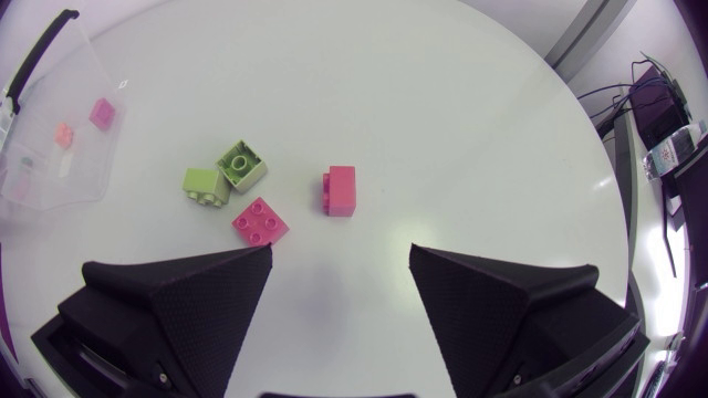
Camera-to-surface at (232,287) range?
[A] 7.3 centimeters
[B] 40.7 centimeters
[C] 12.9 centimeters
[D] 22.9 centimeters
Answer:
A
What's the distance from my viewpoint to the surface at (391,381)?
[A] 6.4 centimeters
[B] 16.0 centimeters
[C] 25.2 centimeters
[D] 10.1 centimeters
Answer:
B
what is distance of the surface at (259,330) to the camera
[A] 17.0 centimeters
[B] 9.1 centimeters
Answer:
A
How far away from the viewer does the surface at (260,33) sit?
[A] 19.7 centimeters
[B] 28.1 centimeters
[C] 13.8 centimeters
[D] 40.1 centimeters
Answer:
B
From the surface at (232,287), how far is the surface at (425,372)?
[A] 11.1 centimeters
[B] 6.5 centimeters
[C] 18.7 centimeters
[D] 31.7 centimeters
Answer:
C
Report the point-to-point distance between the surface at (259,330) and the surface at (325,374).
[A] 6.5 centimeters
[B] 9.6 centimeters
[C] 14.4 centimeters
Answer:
A
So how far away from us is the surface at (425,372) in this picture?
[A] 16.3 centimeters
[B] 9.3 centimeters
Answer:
A
